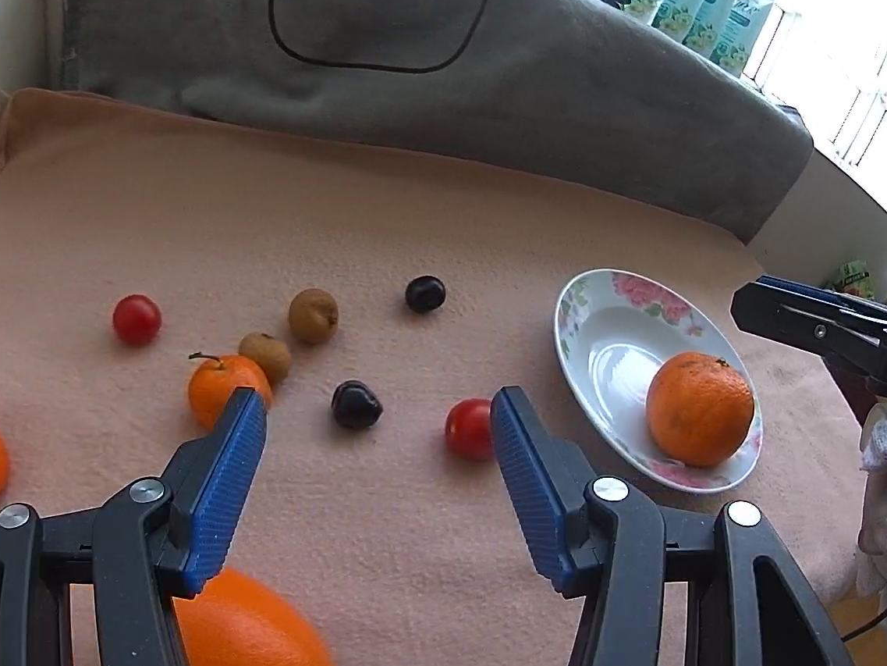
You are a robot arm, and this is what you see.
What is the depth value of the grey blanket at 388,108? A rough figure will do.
The camera is 36 cm from the grey blanket at 388,108.
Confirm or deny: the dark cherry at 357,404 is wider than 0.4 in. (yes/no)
Yes.
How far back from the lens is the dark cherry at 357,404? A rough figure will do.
22 cm.
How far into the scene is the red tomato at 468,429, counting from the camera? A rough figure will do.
Estimated at 21 cm.
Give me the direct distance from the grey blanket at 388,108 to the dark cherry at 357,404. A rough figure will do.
Just about 24 cm.
